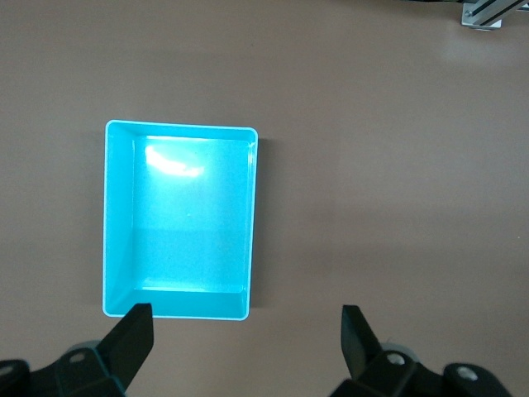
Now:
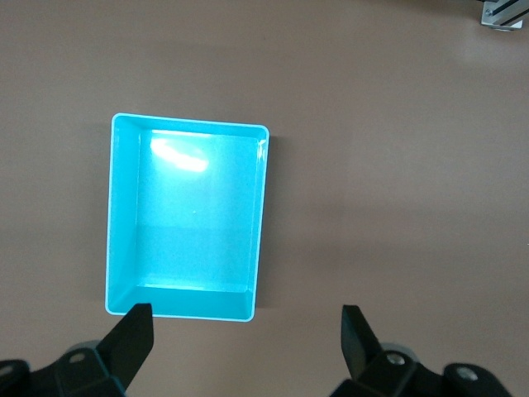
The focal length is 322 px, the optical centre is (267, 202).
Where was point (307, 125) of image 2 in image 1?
[296, 127]
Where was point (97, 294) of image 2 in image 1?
[95, 298]
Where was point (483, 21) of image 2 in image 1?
[463, 22]
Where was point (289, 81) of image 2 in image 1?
[278, 85]
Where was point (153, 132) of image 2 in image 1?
[147, 138]
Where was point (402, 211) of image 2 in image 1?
[392, 208]
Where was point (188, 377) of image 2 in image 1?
[186, 378]
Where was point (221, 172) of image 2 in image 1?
[214, 175]
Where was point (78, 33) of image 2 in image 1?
[71, 44]
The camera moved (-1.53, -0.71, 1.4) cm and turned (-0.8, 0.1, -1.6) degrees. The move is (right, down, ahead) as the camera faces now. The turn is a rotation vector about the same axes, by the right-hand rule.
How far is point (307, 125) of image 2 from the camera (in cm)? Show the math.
Same point in image 1: (296, 127)
Lens distortion: small
With the camera's turn undone = (296, 127) rotated by (0.8, -0.1, 1.6) degrees = (298, 123)
Parallax in x = 298 - 307 = -9 px, too small to triangulate
Depth by eye: about 60.5 cm
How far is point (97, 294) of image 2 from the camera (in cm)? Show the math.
Same point in image 1: (95, 298)
Lens distortion: small
With the camera's turn undone = (95, 298) rotated by (0.8, -0.1, 1.6) degrees = (92, 288)
Parallax in y = 288 - 294 = -6 px, too small to triangulate
Depth by eye: about 60.9 cm
